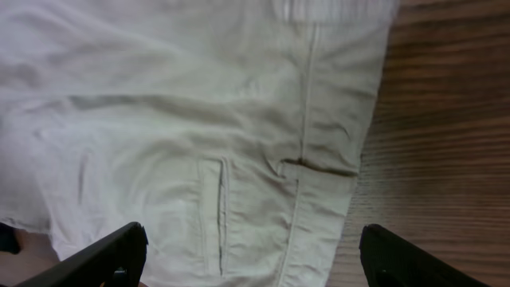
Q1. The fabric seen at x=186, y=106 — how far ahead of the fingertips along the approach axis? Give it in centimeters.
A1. 12.2cm forward.

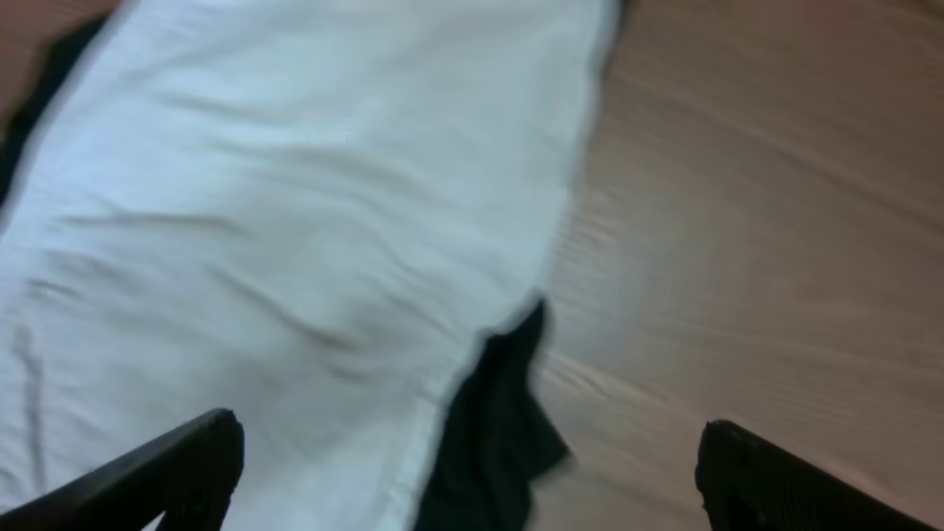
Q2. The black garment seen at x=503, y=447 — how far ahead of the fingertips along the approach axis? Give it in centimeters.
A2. 16.2cm forward.

